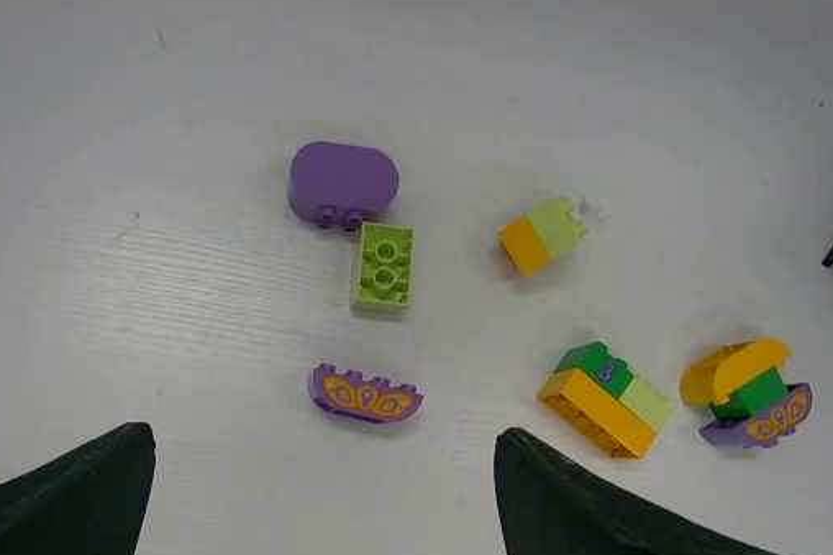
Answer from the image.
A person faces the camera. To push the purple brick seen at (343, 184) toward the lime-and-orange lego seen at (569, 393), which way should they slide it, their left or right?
Left.

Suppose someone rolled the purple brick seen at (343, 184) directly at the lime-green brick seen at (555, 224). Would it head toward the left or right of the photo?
Right.

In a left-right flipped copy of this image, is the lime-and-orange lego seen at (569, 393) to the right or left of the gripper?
Left.

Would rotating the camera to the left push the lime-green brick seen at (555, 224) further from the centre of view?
Yes.

